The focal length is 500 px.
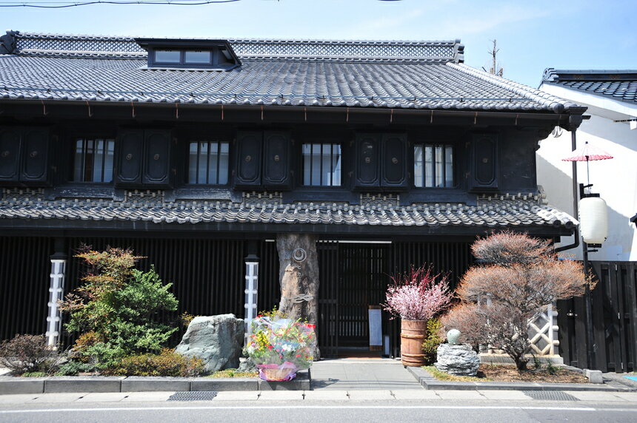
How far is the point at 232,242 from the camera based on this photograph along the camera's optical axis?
12.5 m

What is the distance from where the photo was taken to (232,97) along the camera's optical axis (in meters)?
12.6

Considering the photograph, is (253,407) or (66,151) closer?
(253,407)

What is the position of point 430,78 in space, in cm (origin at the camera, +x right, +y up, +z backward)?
(381, 455, -1697)

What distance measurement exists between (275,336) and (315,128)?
6.05 metres

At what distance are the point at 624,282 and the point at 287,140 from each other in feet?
28.1

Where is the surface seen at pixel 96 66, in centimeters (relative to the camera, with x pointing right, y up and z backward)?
(-837, 549, -1883)

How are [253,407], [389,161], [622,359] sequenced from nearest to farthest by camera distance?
[253,407] → [622,359] → [389,161]

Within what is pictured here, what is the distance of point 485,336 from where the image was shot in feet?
31.8

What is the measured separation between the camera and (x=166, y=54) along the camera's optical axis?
58.7 ft

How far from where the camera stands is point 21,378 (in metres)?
9.17

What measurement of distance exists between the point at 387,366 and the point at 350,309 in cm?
291

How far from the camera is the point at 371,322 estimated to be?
42.5 ft

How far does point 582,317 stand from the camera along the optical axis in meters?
11.0

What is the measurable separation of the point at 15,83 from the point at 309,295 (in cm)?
1036

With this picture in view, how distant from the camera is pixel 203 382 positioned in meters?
9.05

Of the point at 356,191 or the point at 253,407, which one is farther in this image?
the point at 356,191

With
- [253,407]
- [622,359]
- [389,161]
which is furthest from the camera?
[389,161]

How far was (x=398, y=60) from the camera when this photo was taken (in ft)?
66.2

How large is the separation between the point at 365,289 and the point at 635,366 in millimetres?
6342

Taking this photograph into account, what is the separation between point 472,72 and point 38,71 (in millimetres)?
14865

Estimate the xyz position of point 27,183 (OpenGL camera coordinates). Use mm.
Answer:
(-7386, 704, -12648)
